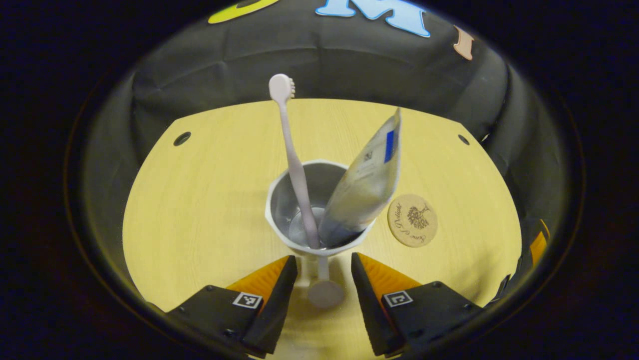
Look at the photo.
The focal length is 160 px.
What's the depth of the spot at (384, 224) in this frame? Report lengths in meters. 0.207
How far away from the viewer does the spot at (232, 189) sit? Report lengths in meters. 0.219
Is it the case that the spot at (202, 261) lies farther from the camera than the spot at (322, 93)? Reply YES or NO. NO
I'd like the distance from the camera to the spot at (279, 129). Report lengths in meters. 0.311
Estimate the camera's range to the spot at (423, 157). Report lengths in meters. 0.294
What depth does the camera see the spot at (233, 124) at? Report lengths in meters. 0.319
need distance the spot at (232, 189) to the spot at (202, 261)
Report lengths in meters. 0.132
